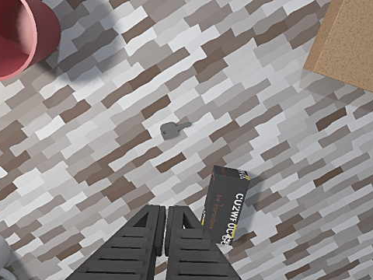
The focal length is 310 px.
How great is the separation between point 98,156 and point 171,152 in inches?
3.72

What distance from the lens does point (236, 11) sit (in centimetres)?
35.2

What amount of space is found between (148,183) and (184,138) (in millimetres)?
81

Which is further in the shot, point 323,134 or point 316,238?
point 316,238

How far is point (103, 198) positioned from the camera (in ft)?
1.42

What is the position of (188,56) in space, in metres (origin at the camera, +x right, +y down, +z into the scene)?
(0.002, -0.098, 0.368)

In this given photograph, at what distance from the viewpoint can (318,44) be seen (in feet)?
1.13

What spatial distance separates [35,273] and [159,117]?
0.31 meters

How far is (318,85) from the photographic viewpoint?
378 mm

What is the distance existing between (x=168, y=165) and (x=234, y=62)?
155 millimetres

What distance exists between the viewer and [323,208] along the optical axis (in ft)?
1.43

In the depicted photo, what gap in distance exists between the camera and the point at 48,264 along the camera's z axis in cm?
46.9

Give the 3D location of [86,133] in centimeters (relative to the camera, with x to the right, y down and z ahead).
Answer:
(-12.6, -0.8, 40.1)

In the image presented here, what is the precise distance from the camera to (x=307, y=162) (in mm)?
411

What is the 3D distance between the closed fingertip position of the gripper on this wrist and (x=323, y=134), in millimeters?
343

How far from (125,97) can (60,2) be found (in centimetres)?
12.4

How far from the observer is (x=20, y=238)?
454 millimetres

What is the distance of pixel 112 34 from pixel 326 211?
367 mm

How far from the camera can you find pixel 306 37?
1.179ft

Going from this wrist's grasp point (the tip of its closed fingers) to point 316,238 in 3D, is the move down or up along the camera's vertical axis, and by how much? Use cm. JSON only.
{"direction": "down", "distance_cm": 12.0}

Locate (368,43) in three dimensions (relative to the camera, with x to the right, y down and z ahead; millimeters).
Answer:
(195, -103, 328)
